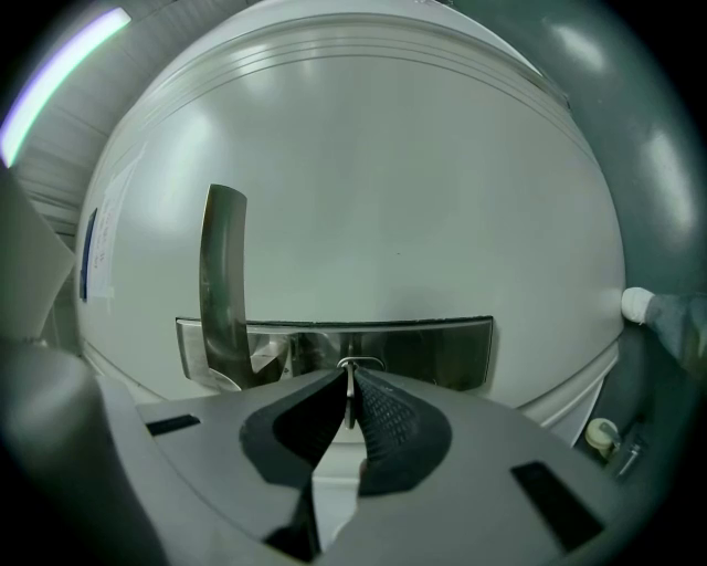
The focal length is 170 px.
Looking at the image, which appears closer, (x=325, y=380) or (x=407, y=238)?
(x=325, y=380)

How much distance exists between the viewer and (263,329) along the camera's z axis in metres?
0.128

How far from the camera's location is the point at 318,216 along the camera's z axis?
13.6cm

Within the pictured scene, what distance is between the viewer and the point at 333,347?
0.127m

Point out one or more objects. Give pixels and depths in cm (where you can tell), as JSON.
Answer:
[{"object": "lock plate", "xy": [442, 347], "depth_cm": 12.8}, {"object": "thin silver key", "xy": [349, 387]}, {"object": "round keyhole", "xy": [351, 364]}]

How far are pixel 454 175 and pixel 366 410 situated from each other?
0.710 ft

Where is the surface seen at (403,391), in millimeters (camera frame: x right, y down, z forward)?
(23, 49, 69)

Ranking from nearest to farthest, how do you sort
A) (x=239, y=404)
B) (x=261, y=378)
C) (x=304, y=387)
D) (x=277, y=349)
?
(x=239, y=404)
(x=304, y=387)
(x=261, y=378)
(x=277, y=349)

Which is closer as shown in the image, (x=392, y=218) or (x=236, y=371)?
(x=236, y=371)

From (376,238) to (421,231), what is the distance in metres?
0.041

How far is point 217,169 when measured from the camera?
138 mm

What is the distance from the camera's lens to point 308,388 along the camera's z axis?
74mm

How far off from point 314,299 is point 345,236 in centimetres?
5.8

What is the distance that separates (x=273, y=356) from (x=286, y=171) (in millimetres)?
168

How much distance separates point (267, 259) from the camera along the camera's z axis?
0.445 feet

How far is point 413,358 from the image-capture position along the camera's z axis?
12.7 cm

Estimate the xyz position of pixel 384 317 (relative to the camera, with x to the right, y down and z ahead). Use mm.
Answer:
(25, 25, 134)

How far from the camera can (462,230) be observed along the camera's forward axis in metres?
0.137
